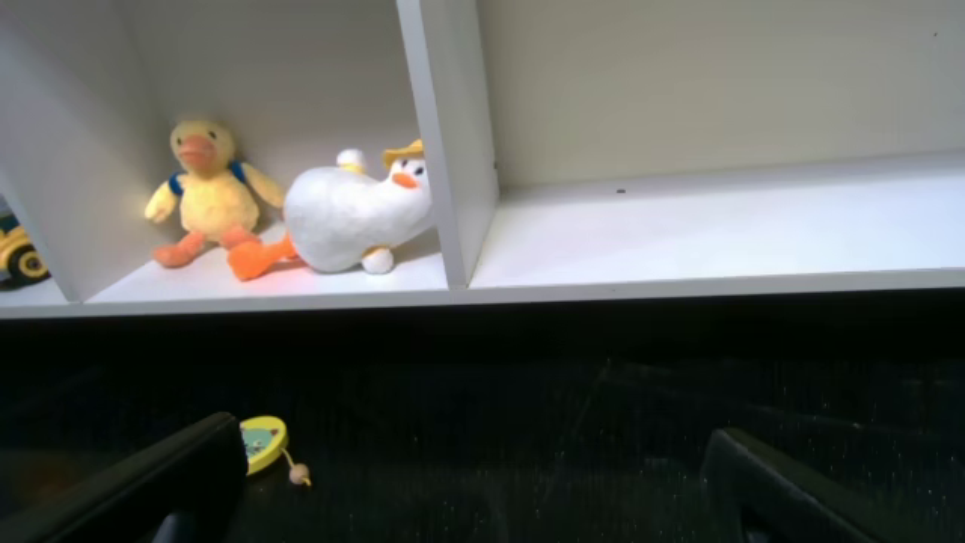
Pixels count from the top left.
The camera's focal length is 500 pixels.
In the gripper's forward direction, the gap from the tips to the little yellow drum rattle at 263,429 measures 18 cm.
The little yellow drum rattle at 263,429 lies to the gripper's left.
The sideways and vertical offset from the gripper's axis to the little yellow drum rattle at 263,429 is 16 cm left and 18 cm down.
